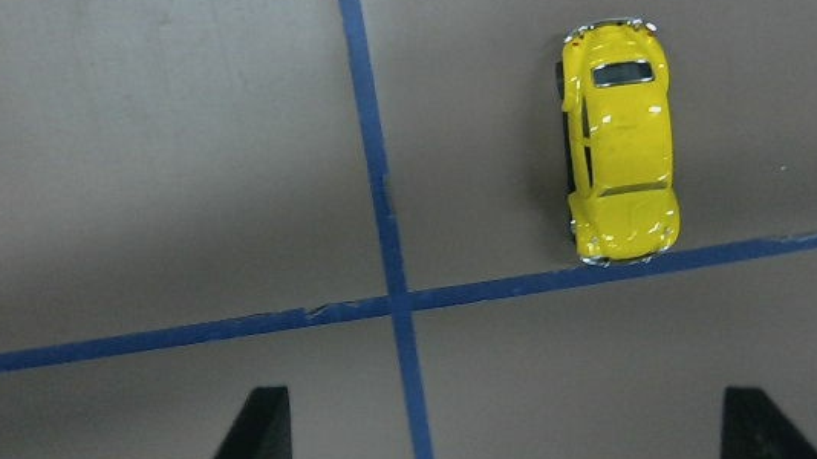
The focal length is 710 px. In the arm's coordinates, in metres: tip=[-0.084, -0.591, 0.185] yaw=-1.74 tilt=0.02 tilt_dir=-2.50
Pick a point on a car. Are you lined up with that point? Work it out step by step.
Car: at (612, 71)
Going straight down, the gripper lands at: (469, 221)
Error right in the image ≈ 0.062 m
Error up in the image ≈ 0.072 m
Image right, in the arm's axes = (cos(yaw), sin(yaw)) = (cos(-1.74), sin(-1.74)) = (-0.168, -0.986)
Image up, in the arm's axes = (-sin(yaw), cos(yaw)) = (0.986, -0.168)
Move = error right * image right + error up * image up = 0.062 * (-0.168, -0.986) + 0.072 * (0.986, -0.168) = (0.061, -0.073) m
Goal = tip + move = (-0.084, -0.591) + (0.061, -0.073) = (-0.023, -0.664) m
Length of the move = sqrt(0.061^2 + (-0.073)^2) = 0.095 m
Lined up (within 0.02 m)? 0.095 >= 0.02, so no
